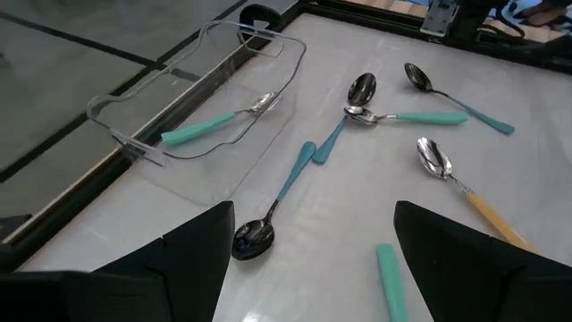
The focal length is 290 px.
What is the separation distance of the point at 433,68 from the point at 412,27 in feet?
0.463

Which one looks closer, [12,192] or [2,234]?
[2,234]

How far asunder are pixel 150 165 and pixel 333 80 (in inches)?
13.36

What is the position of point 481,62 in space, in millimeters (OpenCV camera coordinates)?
(385, -203, 573)

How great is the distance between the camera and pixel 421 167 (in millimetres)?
404

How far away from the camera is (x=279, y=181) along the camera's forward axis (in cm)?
38.7

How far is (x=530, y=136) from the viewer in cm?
44.3

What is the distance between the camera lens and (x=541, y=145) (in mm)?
431

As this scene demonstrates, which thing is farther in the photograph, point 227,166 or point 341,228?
point 227,166

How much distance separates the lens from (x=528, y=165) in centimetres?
40.5

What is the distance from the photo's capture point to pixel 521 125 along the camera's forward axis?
1.506ft

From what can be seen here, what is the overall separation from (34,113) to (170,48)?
37.77 inches

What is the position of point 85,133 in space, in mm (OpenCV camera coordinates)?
(-1153, -170, 1623)

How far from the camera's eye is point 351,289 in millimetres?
300

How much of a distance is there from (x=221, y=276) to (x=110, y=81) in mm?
2243

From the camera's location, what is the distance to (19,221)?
13.11 inches

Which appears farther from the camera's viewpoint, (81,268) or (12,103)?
(12,103)
